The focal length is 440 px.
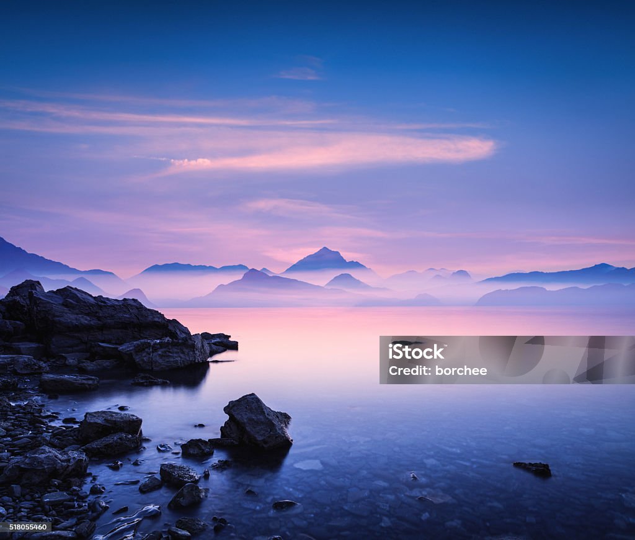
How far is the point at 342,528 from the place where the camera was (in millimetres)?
9336

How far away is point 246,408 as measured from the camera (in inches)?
580

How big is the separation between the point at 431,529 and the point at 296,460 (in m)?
4.82

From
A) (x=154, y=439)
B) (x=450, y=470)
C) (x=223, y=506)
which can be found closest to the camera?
(x=223, y=506)

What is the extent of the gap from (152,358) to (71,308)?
8.04 meters

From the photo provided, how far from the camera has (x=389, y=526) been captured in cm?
940

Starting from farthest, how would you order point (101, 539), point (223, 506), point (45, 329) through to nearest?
point (45, 329) > point (223, 506) > point (101, 539)

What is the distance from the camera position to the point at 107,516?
9.30m

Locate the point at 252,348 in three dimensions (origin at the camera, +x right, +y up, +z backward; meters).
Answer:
(-5.90, -7.14, -39.88)

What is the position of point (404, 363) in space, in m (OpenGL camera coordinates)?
(5.60, -5.99, -28.14)

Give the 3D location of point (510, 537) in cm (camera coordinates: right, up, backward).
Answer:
(396, -549, -901)

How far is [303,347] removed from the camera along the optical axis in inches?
1564

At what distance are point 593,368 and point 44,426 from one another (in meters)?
30.2

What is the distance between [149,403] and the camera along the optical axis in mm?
20109

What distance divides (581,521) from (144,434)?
13.1 m

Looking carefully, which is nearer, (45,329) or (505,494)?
(505,494)

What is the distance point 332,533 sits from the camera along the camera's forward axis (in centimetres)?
913

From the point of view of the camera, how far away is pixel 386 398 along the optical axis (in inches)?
837

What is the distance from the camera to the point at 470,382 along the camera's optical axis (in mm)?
25172

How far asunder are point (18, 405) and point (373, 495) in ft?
49.6

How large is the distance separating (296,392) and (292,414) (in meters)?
4.21

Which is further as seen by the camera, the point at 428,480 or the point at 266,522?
the point at 428,480

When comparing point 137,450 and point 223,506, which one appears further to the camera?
point 137,450
